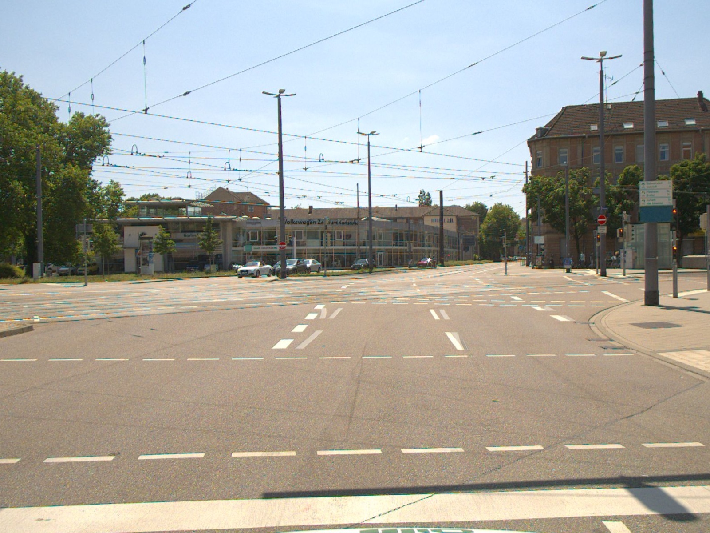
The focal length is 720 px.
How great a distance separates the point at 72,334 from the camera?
1505 centimetres

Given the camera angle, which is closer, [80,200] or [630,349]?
[630,349]

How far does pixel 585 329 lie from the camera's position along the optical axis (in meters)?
16.0

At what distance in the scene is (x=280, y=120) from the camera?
5595 centimetres

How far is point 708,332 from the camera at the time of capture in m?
14.4

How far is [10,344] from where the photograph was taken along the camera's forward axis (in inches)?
526

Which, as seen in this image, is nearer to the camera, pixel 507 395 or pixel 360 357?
pixel 507 395

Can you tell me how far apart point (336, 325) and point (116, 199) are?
222ft

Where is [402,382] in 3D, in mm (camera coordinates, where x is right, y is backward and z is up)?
(610, -9189, -1417)

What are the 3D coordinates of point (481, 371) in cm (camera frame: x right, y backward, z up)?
(180, -1013, -143)

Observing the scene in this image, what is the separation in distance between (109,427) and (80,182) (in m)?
71.1

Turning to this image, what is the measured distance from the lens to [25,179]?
2607 inches

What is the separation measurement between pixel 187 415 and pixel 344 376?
117 inches

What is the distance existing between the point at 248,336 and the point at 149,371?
4650mm

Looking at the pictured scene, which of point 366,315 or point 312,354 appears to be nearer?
point 312,354

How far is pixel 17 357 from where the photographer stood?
11749 millimetres

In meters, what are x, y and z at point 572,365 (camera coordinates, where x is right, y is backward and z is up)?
(3.27, -10.67, -1.42)

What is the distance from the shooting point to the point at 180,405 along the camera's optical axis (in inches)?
304

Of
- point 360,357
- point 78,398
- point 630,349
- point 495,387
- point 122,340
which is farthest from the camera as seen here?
point 122,340

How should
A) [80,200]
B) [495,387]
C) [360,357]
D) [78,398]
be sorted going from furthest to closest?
[80,200]
[360,357]
[495,387]
[78,398]

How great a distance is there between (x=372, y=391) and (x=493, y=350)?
15.2ft

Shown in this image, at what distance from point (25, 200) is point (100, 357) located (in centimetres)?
6208

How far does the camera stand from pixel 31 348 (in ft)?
41.8
